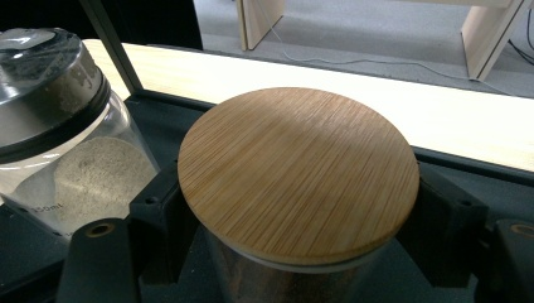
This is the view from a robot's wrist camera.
Could you check which is nearer to the camera, the round wooden lid at 299,171 or the metal lid at 54,86?

The round wooden lid

Straight-line distance, the metal lid at 54,86 to the round wooden lid at 299,171? No need to be exact. Write numbers in words.

Eighty-two millimetres

Would the round wooden lid at 299,171 go between two walls 120 millimetres apart?

Yes

